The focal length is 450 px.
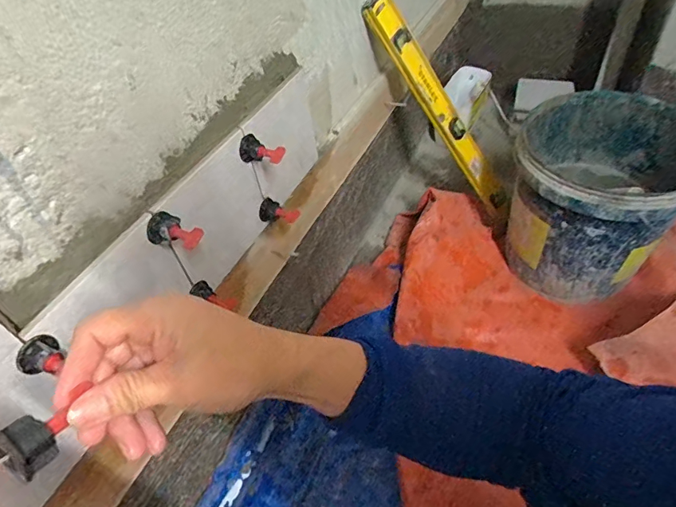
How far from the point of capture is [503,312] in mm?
938

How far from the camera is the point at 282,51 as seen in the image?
22.59 inches

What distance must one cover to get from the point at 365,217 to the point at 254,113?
0.57 m

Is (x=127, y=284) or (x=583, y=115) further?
(x=583, y=115)

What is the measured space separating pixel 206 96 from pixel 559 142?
0.82 metres

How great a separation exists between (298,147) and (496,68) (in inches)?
57.98

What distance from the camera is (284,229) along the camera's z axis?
66.5 cm

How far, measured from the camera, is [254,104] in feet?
1.77

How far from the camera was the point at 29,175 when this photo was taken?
334 mm

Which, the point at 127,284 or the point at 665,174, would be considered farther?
the point at 665,174

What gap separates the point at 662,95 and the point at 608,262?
339 millimetres

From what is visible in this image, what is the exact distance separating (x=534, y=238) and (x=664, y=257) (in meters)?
0.35

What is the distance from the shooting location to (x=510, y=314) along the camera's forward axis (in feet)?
3.06

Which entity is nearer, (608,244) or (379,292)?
(608,244)

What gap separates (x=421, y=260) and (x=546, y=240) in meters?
0.25

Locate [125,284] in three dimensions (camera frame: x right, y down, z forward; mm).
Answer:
(-196, 28, 413)

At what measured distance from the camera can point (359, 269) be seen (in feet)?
3.31

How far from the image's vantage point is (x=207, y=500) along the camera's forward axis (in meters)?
0.71

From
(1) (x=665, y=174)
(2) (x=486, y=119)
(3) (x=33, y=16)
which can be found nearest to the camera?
(3) (x=33, y=16)

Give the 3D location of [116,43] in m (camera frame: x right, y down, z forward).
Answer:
(-0.181, -0.172, 0.366)

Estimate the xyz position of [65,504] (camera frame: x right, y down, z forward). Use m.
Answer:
(-0.268, 0.246, 0.439)

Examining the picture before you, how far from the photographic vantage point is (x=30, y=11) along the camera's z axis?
30.3 cm

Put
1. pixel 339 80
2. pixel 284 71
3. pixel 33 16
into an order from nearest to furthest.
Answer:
pixel 33 16, pixel 284 71, pixel 339 80
